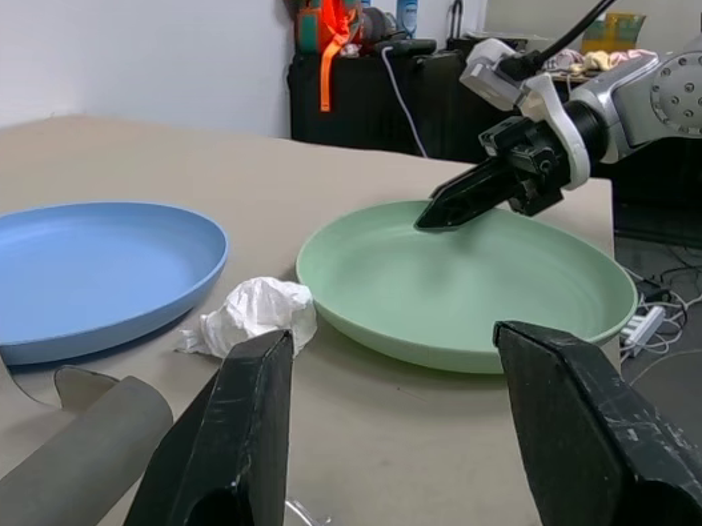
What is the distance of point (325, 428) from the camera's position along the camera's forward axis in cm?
22.1

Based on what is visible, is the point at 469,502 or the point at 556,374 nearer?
the point at 556,374

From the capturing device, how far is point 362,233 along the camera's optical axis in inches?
14.61

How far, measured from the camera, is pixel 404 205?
387 mm

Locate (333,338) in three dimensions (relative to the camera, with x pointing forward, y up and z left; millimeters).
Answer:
(275, -40, 9)

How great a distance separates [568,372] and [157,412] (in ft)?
0.505

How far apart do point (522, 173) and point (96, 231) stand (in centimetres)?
30.8

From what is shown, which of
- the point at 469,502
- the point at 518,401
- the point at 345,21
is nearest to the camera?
the point at 518,401

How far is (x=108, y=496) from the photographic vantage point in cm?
16.1

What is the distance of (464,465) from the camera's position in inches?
8.08

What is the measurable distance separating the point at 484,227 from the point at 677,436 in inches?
12.70

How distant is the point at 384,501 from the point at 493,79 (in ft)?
1.017

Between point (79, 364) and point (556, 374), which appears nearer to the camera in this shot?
point (556, 374)

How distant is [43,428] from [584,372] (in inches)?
8.72

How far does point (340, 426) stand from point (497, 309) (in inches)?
5.22

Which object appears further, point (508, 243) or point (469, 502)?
point (508, 243)

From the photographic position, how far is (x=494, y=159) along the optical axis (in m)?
0.375

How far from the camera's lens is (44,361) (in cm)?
23.7

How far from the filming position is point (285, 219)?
436 mm

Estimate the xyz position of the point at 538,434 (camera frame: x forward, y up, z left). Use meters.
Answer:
(0.083, -0.028, -0.030)

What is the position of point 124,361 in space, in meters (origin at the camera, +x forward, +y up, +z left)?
(0.256, -0.049, 0.112)

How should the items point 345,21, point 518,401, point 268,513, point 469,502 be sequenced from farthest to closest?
point 345,21 > point 469,502 > point 518,401 > point 268,513

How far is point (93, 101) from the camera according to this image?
818 millimetres
